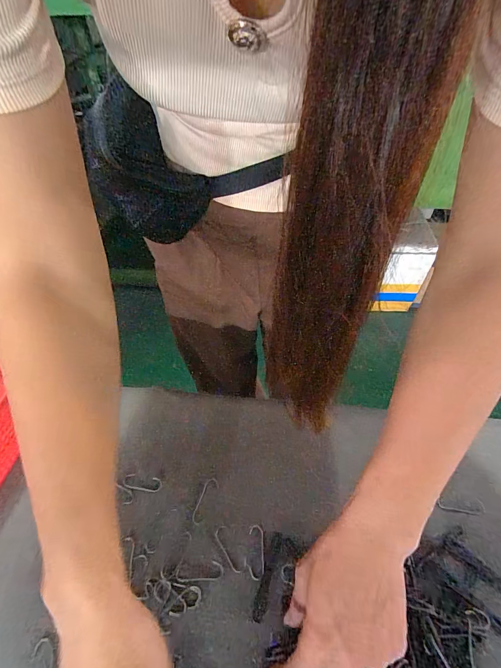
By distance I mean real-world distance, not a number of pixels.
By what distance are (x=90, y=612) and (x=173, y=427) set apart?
0.214 m

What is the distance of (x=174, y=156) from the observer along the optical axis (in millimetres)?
351

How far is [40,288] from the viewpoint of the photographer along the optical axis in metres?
0.218

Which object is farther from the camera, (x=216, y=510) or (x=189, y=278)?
(x=189, y=278)

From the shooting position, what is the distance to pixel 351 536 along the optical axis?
232 millimetres

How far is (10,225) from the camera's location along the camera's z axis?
199 millimetres

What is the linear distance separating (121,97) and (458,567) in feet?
1.783

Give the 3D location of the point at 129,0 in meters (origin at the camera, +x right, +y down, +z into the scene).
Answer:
(-0.061, -0.169, 0.167)

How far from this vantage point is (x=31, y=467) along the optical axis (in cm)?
20.9

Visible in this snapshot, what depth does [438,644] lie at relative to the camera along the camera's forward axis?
0.871 ft

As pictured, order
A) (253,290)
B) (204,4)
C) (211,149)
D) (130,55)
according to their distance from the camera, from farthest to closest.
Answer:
1. (253,290)
2. (211,149)
3. (130,55)
4. (204,4)

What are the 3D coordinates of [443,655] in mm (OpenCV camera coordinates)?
(154, 256, 262)

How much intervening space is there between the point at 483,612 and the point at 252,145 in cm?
46.4

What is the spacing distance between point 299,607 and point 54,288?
29.5 cm

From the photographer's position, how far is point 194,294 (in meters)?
0.518

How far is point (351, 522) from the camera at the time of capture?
236 mm

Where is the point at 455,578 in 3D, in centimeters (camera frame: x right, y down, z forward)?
(18.5, 22.0, 29.6)

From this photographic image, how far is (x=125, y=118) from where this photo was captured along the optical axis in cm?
32.7

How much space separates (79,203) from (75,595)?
0.803 feet

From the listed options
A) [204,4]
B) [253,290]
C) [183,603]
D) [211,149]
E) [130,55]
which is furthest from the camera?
[253,290]

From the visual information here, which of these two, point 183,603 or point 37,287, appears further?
point 183,603

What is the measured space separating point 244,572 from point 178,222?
0.373m

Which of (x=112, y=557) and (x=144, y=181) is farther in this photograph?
(x=144, y=181)
